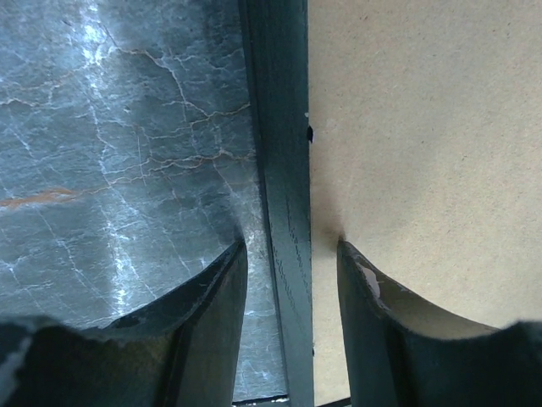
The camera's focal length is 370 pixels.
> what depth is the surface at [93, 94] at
about 10.4 centimeters
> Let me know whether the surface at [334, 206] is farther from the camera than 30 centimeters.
no
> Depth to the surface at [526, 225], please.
about 16.4 centimeters
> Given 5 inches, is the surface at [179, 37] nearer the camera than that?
yes
